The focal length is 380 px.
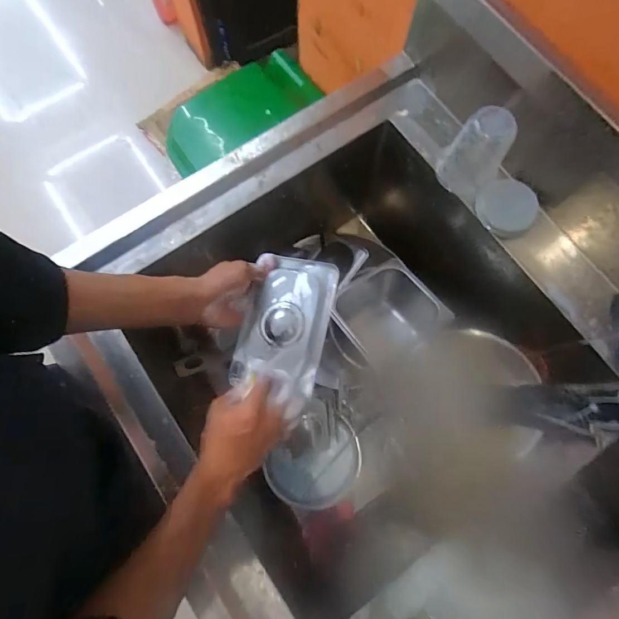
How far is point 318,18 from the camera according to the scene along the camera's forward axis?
812 millimetres

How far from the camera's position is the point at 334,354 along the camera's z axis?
2.379ft

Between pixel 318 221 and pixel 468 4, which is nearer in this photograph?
pixel 468 4

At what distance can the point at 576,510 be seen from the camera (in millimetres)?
771

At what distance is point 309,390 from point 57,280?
292mm

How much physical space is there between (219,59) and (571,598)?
220.7 cm

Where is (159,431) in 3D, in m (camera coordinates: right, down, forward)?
(-0.195, 0.158, 0.498)

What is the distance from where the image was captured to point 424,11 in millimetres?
554

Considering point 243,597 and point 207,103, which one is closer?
point 243,597

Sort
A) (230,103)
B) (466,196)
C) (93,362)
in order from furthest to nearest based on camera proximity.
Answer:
1. (230,103)
2. (466,196)
3. (93,362)

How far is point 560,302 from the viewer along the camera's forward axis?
0.531 meters

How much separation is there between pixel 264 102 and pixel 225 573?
1.025 meters

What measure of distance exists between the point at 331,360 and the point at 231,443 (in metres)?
0.363

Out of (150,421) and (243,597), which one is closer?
(243,597)

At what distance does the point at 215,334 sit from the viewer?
26.93 inches

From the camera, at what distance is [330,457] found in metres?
0.731

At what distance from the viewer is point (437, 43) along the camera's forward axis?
634 mm

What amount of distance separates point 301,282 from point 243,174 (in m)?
0.208

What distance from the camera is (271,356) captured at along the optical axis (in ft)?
1.563

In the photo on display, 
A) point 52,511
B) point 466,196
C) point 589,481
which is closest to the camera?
point 52,511

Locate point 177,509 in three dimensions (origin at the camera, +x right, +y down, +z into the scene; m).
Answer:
(-0.121, 0.184, 0.353)

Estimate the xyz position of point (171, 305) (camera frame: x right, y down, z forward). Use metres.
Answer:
(-0.156, -0.005, 0.434)

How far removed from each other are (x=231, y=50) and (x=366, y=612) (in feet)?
6.653
